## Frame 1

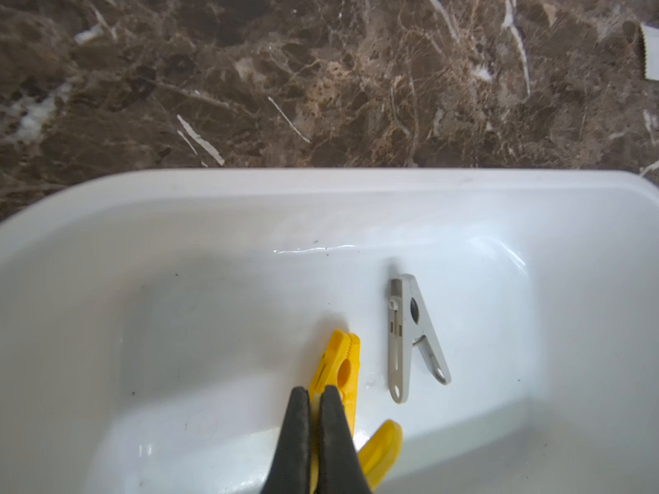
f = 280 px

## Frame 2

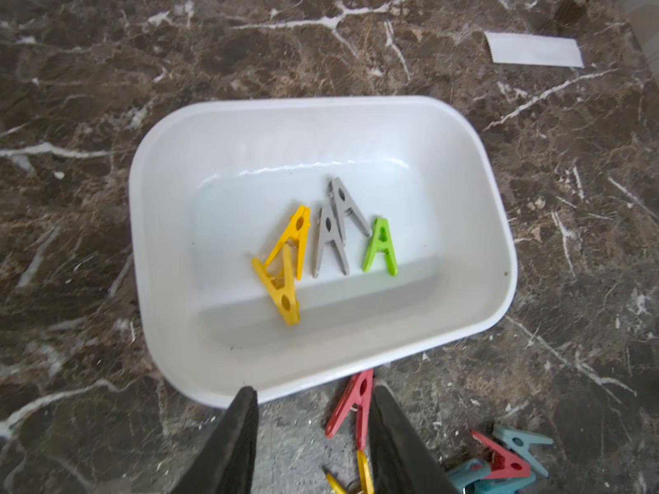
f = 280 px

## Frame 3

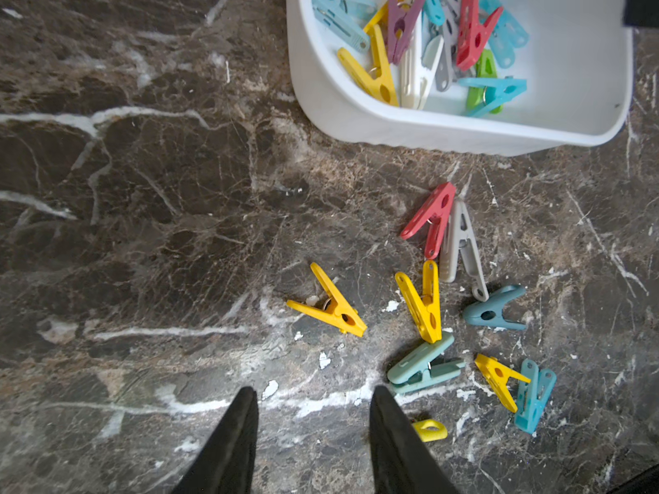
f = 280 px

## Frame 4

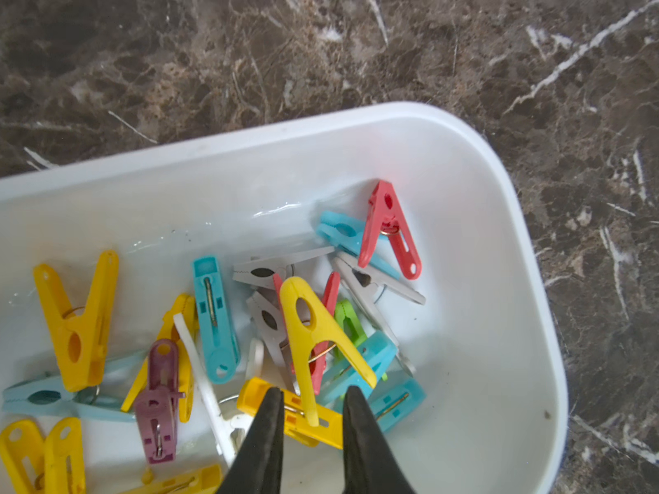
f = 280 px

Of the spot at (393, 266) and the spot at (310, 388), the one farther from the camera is the spot at (393, 266).
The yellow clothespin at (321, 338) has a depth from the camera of 11.9 centimetres.
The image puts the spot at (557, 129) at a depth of 22.2 centimetres.
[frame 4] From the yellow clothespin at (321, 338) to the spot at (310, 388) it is 2.2 centimetres.
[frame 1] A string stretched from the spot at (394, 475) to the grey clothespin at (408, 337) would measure 6.8 centimetres.
